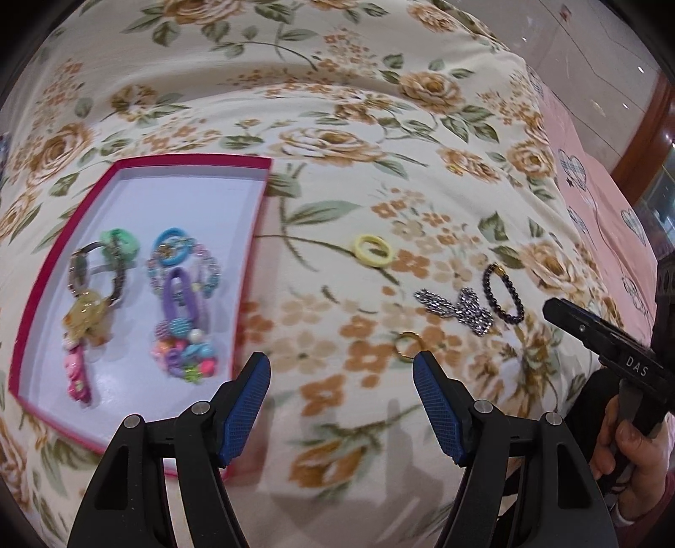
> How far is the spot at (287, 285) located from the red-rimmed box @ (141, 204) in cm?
The segment joining the spot at (287, 285) and the red-rimmed box @ (141, 204) has a length of 19.7 cm.
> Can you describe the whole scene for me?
A white tray with a dark pink rim sits on a cream cloth printed with roses and leaves, holding colorful hair ties and beaded accessories. To its right lie a pale yellow ring-shaped band, a silver chain, a dark beaded bracelet and a gold-colored ring-shaped band. Black gripper jaws with blue pads come in from the bottom, and a hand holding a black device is visible at the right.
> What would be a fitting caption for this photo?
A gripper reaches over a floral cloth scattered with hair ties and jewelry beside a shallow tray.
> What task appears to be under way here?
Someone seems to be using a gripper to sort or tidy small accessories between the cloth and the tray.
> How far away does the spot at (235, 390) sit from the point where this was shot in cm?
The distance between the camera and the spot at (235, 390) comes out to 8.4 cm.
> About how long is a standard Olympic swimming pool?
A standard Olympic swimming pool is 50 meters long.
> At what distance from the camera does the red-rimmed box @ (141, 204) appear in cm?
Seen from the camera, the red-rimmed box @ (141, 204) lies at a depth of 20.8 cm.
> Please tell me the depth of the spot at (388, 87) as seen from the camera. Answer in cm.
In camera coordinates, the spot at (388, 87) has a depth of 46.7 cm.
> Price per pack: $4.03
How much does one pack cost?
$4.03
